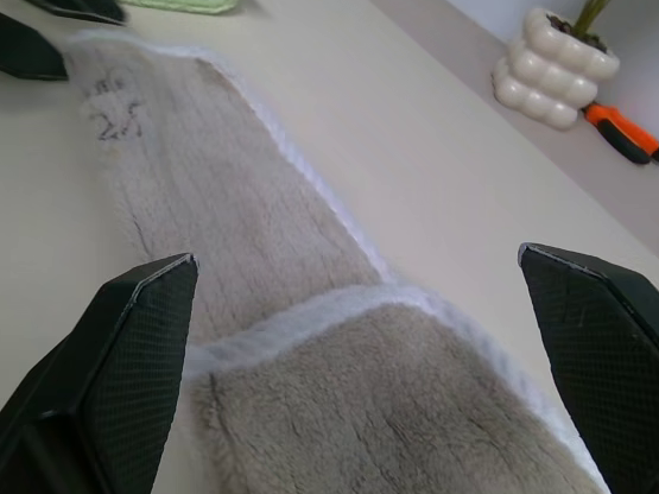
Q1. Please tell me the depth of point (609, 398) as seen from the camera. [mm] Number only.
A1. 73

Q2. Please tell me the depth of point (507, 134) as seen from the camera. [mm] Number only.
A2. 412

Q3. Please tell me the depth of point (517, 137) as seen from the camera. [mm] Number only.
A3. 417

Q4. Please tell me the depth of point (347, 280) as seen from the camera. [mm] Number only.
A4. 205

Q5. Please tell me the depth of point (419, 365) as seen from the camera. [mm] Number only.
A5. 175

